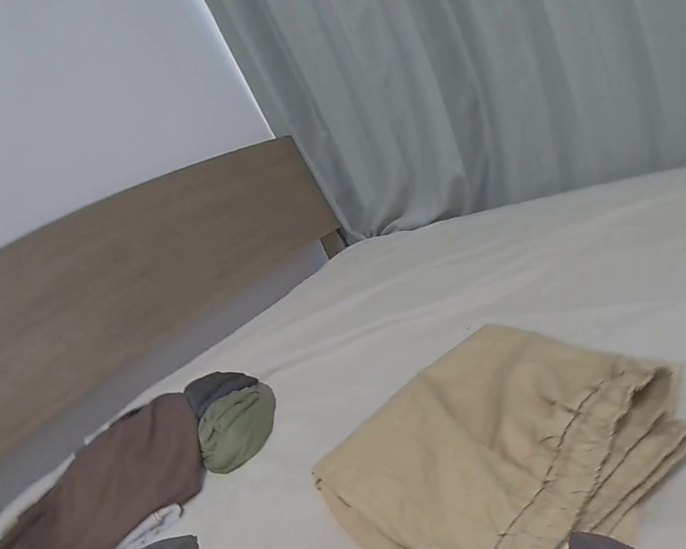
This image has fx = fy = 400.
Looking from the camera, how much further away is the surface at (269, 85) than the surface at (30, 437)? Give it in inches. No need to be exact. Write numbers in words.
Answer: twenty-six inches
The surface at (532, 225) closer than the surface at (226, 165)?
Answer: yep
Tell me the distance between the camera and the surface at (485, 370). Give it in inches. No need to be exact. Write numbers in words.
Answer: thirteen inches
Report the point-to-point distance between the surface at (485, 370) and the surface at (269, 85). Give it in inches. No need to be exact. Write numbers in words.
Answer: fifty-three inches
